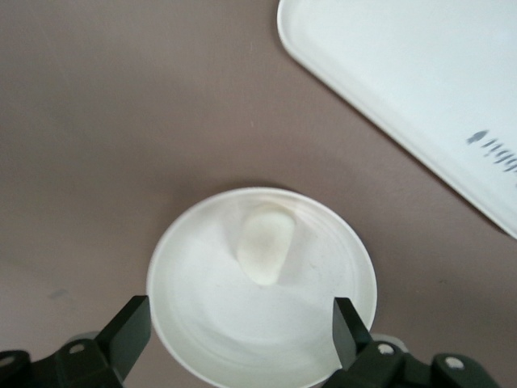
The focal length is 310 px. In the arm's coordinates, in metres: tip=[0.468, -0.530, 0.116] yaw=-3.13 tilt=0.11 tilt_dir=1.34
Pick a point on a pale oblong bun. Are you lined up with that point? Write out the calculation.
Pale oblong bun: at (266, 243)
Where the gripper would land: (250, 259)
Offset right in the picture ≈ 0.012 m
Offset up in the picture ≈ 0.013 m
Picture right, in the arm's axes = (cos(yaw), sin(yaw)) = (cos(-3.13), sin(-3.13)) = (-1.000, -0.012)
Picture up, in the arm's axes = (-sin(yaw), cos(yaw)) = (0.012, -1.000)
Move = offset right × picture right + offset up × picture up = 0.012 × (-1.000, -0.012) + 0.013 × (0.012, -1.000) = (-0.012, -0.013) m
Target = tip + move = (0.468, -0.530) + (-0.012, -0.013) = (0.456, -0.543) m
Length of the move = √((-0.012)² + (-0.013)²) = 0.018 m
Lined up (within 0.02 m)? 0.018 < 0.02, so yes
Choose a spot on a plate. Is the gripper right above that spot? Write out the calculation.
Plate: at (311, 328)
Where the gripper would land: (250, 259)
Offset right in the picture ≈ 0.052 m
Offset up in the picture ≈ -0.085 m
Picture right, in the arm's axes = (cos(yaw), sin(yaw)) = (cos(-3.13), sin(-3.13)) = (-1.000, -0.012)
Picture up, in the arm's axes = (-sin(yaw), cos(yaw)) = (0.012, -1.000)
Move = offset right × picture right + offset up × picture up = 0.052 × (-1.000, -0.012) + (-0.085) × (0.012, -1.000) = (-0.053, 0.084) m
Target = tip + move = (0.468, -0.530) + (-0.053, 0.084) = (0.415, -0.446) m
Length of the move = √((-0.053)² + 0.084²) = 0.099 m
Lined up (within 0.02 m)? 0.099 ≥ 0.02, so no
